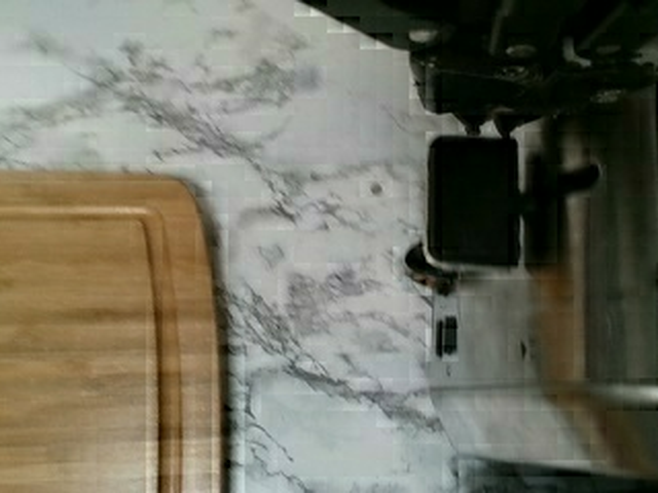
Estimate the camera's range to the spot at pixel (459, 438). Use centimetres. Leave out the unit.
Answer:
26.0
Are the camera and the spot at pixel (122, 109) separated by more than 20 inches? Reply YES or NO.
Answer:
NO
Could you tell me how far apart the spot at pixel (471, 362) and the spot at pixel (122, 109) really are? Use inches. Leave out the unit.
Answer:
8.8
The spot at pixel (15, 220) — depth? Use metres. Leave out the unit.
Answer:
0.299
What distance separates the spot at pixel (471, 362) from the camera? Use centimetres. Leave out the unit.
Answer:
22.3
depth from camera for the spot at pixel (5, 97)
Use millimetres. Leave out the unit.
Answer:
334
